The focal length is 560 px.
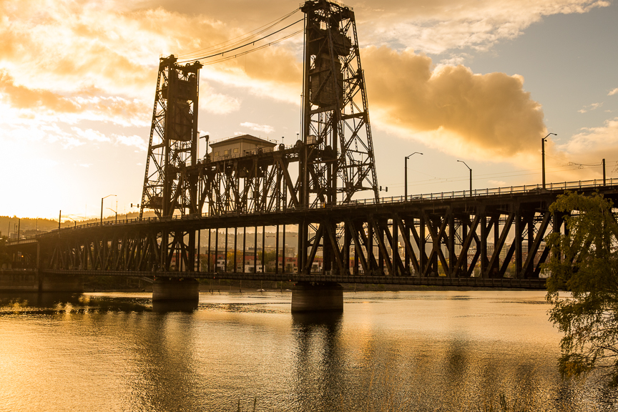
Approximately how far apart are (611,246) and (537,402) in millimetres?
8736

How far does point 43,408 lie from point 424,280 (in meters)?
36.1

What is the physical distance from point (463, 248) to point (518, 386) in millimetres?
19694

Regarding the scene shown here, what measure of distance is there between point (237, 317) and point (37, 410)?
49.6 meters

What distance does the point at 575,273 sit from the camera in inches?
1136

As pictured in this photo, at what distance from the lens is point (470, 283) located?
50888 millimetres

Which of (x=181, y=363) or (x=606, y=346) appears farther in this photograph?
(x=181, y=363)

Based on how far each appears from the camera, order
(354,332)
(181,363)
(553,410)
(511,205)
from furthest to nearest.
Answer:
(354,332), (511,205), (181,363), (553,410)

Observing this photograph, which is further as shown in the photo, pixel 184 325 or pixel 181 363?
pixel 184 325

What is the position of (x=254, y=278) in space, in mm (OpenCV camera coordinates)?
(-7180, 9653, 74714)

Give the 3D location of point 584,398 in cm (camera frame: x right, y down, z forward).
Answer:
(1454, 1017, 3004)

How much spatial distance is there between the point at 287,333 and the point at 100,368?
2289cm

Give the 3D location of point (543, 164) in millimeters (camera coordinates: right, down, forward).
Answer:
(22843, -3993, 55138)

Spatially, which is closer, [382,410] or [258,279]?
[382,410]

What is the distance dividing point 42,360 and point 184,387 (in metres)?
14.3

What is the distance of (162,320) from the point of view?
230 ft

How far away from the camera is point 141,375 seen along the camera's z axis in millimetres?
36028

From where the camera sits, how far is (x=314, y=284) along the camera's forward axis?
76551 mm

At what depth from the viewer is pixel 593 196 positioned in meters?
30.3

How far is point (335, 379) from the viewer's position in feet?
116

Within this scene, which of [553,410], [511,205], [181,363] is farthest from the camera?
[511,205]

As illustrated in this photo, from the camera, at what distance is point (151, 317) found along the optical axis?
242 feet

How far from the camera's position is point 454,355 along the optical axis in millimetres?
44181
